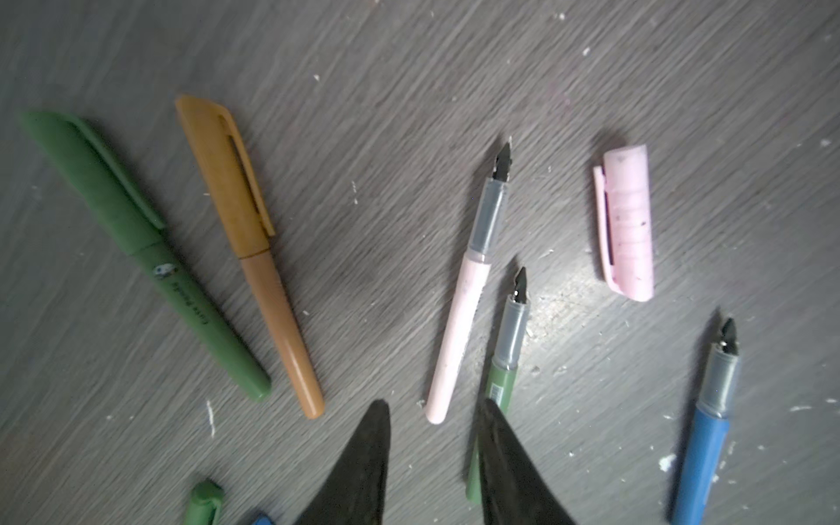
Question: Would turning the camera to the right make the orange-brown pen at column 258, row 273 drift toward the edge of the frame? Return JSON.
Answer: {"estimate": "yes"}

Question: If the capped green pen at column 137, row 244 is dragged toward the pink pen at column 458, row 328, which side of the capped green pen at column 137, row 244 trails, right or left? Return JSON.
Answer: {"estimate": "left"}

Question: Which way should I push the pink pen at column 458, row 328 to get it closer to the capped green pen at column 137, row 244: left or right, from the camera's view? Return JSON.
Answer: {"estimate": "left"}

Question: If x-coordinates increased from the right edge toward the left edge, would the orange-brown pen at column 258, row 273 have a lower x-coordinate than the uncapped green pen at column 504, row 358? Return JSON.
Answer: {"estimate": "no"}

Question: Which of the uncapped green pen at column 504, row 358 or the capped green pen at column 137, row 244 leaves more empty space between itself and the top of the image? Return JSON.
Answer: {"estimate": "the uncapped green pen"}

